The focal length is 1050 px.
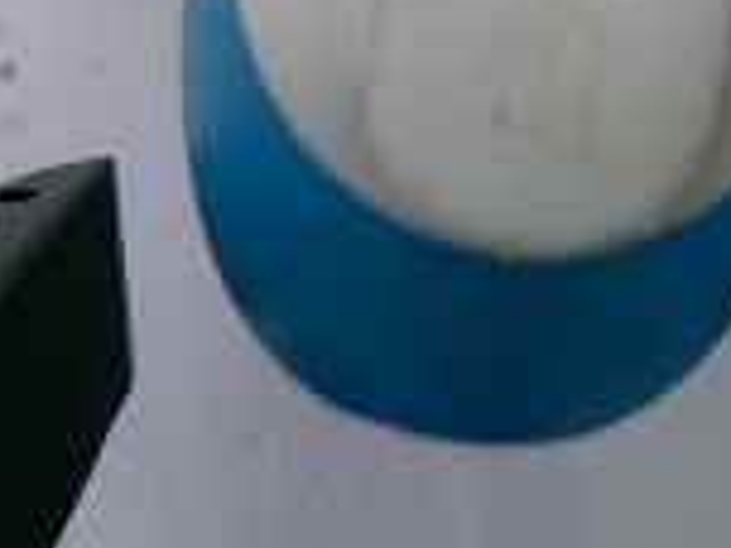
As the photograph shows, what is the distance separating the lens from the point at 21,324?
0.273 ft

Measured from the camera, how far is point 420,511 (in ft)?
0.82

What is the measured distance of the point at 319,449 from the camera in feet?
0.82

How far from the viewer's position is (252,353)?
0.814 feet

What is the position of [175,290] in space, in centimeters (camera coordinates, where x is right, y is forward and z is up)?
(-4.4, 24.8, -0.4)

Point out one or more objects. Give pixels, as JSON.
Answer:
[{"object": "blue shoulder", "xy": [454, 348]}]

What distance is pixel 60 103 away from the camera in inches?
9.67

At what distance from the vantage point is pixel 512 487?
9.72 inches

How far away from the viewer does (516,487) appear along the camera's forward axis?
0.25m

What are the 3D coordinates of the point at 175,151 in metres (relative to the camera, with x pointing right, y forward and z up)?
(-0.044, 0.245, 0.029)

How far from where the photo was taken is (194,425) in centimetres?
25.0
